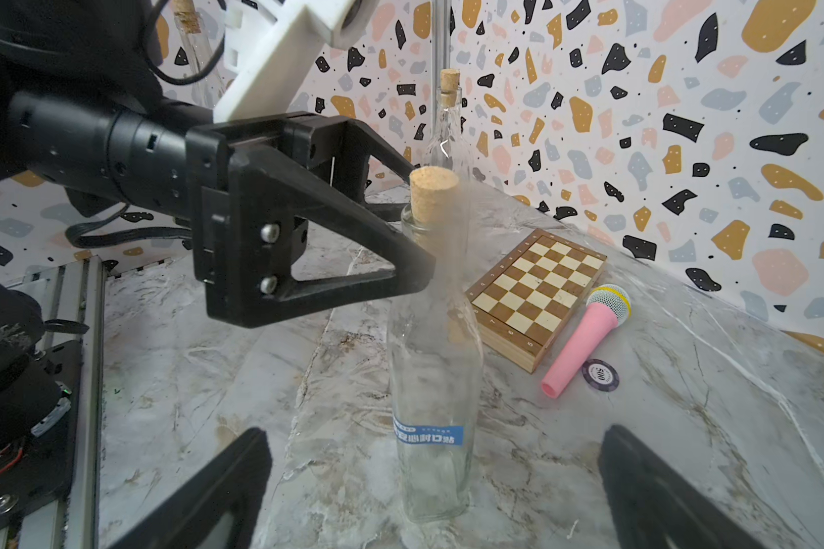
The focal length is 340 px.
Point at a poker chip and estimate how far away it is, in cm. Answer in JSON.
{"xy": [599, 373], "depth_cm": 39.2}
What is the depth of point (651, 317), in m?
0.467
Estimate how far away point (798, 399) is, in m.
0.373
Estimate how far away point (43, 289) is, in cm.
50.5
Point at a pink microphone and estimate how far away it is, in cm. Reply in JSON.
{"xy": [610, 308], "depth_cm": 42.0}
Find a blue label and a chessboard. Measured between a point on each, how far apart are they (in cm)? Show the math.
Blue label: at (414, 435), depth ≈ 21.1 cm
Chessboard: at (525, 298), depth ≈ 45.0 cm
Difference in the image plane ≈ 14.1 cm
Depth difference = 45.0 - 21.1 = 23.9 cm
Straight-line distance = √(difference in the image plane² + depth difference²) = √(14.1² + 23.9²) = 27.7 cm
